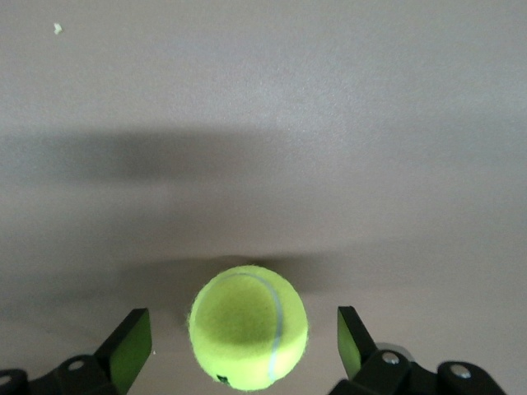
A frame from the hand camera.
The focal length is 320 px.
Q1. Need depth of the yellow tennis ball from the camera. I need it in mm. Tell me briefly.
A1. About 160 millimetres from the camera.

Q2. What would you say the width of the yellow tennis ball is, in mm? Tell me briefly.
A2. About 64 millimetres across.

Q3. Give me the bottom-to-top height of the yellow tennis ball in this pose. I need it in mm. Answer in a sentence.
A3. It stands 56 millimetres high.

